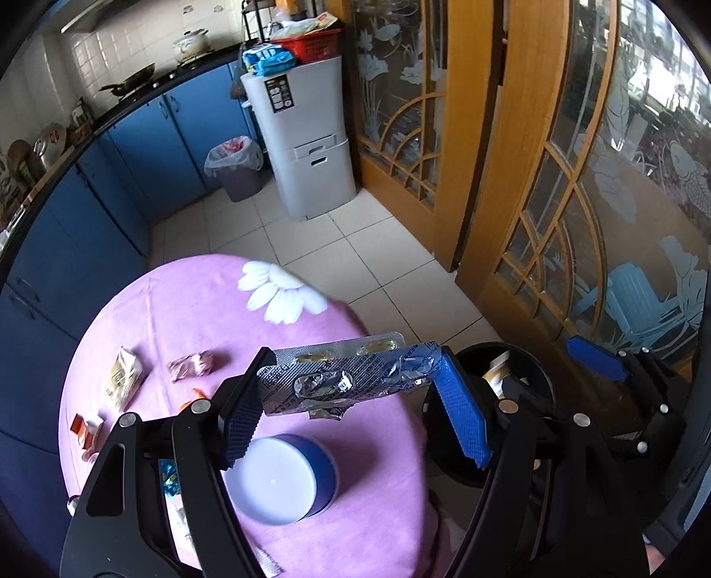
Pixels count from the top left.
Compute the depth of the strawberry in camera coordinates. Not in view
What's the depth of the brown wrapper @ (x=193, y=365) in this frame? 23.6 centimetres
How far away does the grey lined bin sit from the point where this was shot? 123.9 centimetres
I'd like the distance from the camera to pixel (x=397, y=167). 96.0 centimetres
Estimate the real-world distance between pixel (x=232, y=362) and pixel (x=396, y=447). 17.7 centimetres
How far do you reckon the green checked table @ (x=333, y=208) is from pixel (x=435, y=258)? Not in the image
